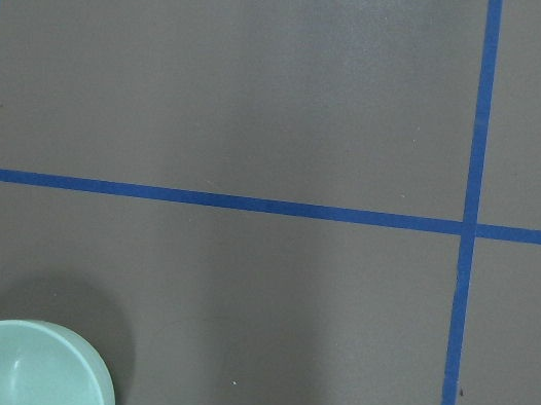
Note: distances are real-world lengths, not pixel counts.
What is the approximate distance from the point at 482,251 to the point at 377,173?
0.312 feet

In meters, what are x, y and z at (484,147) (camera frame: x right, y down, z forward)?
(0.158, -0.040, 0.346)

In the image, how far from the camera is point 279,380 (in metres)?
0.362

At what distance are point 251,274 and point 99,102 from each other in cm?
18.5

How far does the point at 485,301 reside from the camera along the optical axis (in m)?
0.343

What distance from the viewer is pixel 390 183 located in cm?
35.4

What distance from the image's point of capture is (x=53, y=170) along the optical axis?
15.33 inches

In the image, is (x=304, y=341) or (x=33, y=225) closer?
(x=304, y=341)

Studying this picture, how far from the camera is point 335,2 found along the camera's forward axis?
0.362 metres

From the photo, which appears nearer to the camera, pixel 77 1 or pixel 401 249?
pixel 401 249

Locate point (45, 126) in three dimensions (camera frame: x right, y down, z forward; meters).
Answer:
(-0.183, -0.062, 0.391)

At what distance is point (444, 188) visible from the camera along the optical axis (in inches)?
13.74

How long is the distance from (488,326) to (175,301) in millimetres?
236

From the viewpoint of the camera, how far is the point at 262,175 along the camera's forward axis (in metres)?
0.367

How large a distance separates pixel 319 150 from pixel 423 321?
149 mm

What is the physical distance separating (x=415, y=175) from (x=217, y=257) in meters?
0.163

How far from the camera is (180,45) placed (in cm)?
37.8

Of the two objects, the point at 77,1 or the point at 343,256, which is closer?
the point at 343,256

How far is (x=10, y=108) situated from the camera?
0.396m

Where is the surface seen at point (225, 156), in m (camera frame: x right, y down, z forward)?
(-0.035, -0.036, 0.371)

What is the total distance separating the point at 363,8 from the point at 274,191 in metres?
0.155
